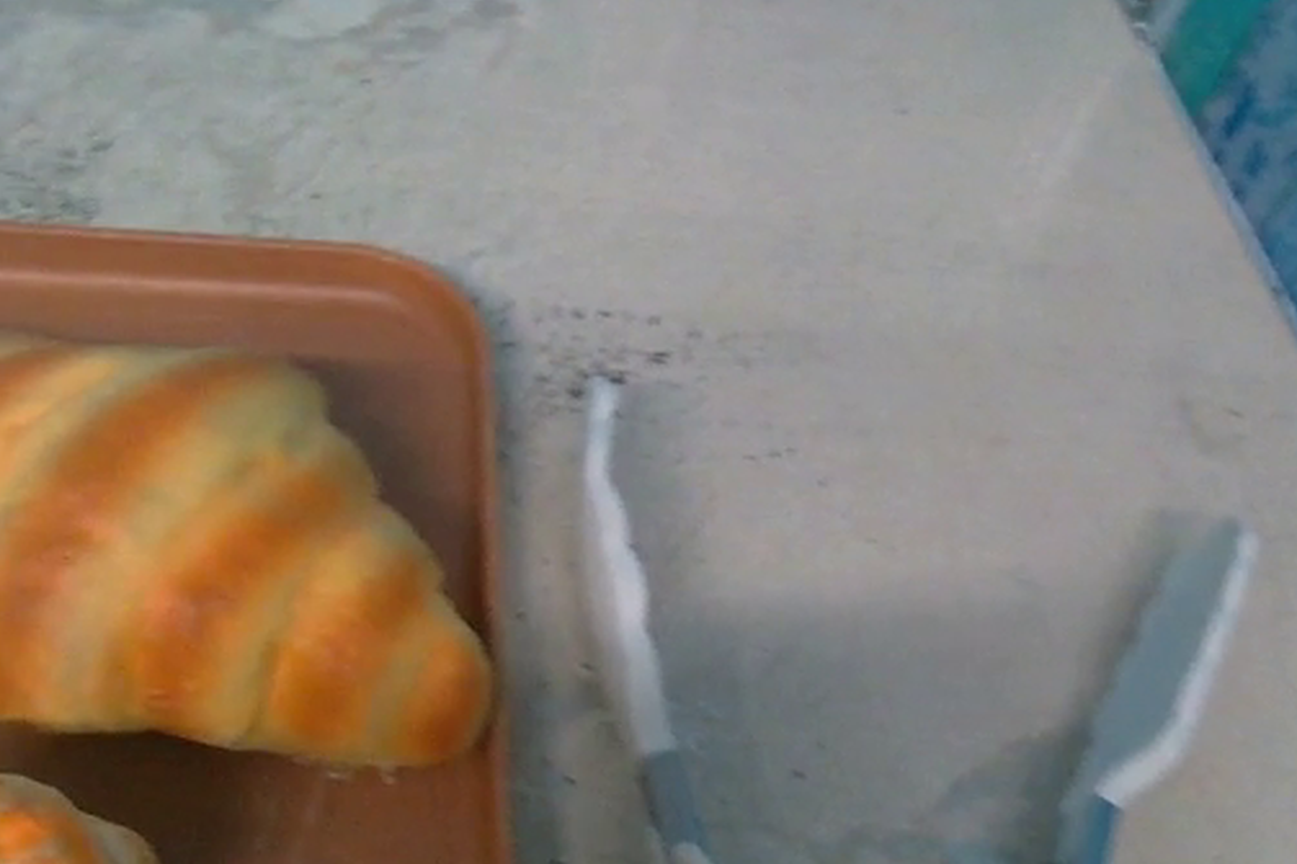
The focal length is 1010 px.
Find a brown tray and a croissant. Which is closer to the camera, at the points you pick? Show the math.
Brown tray: at (398, 862), depth ≈ 19.1 cm
Croissant: at (184, 558), depth ≈ 16.6 cm
Compare the depths: 16.6 < 19.1
Closer to the camera: croissant
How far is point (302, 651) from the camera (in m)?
0.176
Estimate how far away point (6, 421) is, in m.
0.166
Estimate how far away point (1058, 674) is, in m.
0.252
